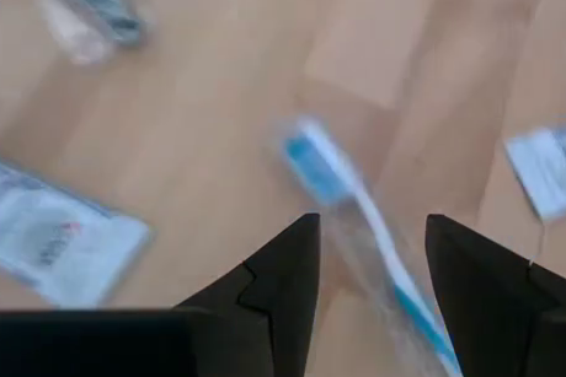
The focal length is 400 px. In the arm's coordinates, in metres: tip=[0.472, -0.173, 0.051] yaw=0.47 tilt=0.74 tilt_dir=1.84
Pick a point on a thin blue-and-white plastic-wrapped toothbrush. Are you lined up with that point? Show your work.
Thin blue-and-white plastic-wrapped toothbrush: pixel (361, 236)
Spot straight below the gripper: (343, 259)
Offset right in the picture ≈ 0.007 m
Offset up in the picture ≈ 0.009 m
Picture right, in the arm's axes = (cos(yaw), sin(yaw)) = (cos(0.47), sin(0.47)) = (0.892, 0.453)
Picture up, in the arm's axes = (-sin(yaw), cos(yaw)) = (-0.453, 0.892)
Move = offset right · picture right + offset up · picture up = 0.007 · (0.892, 0.453) + 0.009 · (-0.453, 0.892) = (0.002, 0.011) m
New position = tip + move = (0.472, -0.173) + (0.002, 0.011) = (0.474, -0.162) m
Length of the move = √(0.002² + 0.011²) = 0.011 m
Lined up (within 0.02 m)? 0.011 < 0.02, so yes
